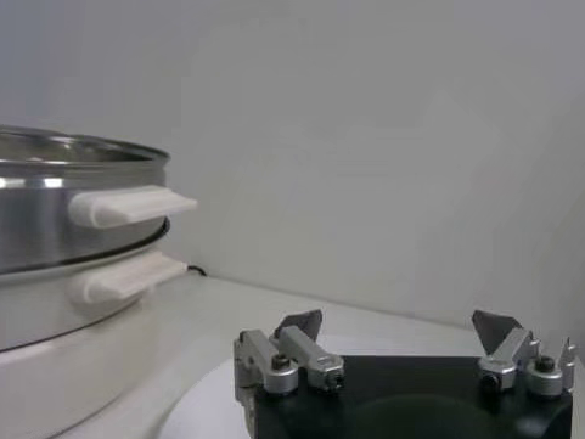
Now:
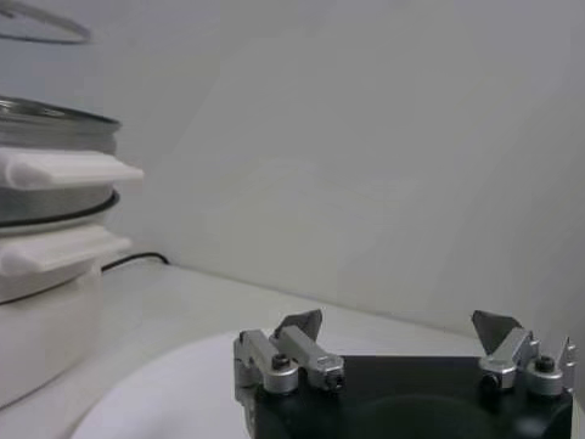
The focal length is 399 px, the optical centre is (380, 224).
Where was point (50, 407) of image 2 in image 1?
[128, 415]
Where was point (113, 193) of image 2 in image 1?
[165, 220]
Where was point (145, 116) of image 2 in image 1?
[177, 137]
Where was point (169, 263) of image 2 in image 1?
[206, 275]
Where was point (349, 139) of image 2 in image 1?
[372, 149]
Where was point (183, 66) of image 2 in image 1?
[210, 88]
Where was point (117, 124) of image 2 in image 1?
[167, 157]
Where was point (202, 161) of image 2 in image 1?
[233, 177]
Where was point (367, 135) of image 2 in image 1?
[389, 145]
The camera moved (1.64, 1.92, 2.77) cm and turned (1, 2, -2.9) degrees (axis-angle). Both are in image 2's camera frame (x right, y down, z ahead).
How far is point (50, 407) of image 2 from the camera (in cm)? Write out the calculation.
Same point in image 1: (128, 415)
Lens distortion: small
With the camera's turn undone = (128, 415) rotated by (-1, -2, 2.9) degrees = (96, 414)
Shift in x = 96 − 50 = 46 px
Pixels from centre = 96 − 380 = -284 px
Depth = (focal length × move right − pixels from centre × move ahead) ÷ shift = (399 × 1.64 − (-284) × 2.77) ÷ 46 = (654.36 − (-786.68)) ÷ 46 = 1441.04 ÷ 46 = 31.3 cm
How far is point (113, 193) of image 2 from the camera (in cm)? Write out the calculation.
Same point in image 1: (165, 220)
Lens distortion: small
With the camera's turn undone = (165, 220) rotated by (-1, -2, 2.9) degrees = (147, 216)
Shift in x = 147 − 113 = 34 px
Pixels from centre = 147 − 380 = -233 px
Depth = (focal length × move right − pixels from centre × move ahead) ÷ shift = (399 × 1.64 − (-233) × 2.77) ÷ 34 = (654.36 − (-645.41)) ÷ 34 = 1299.77 ÷ 34 = 38.2 cm
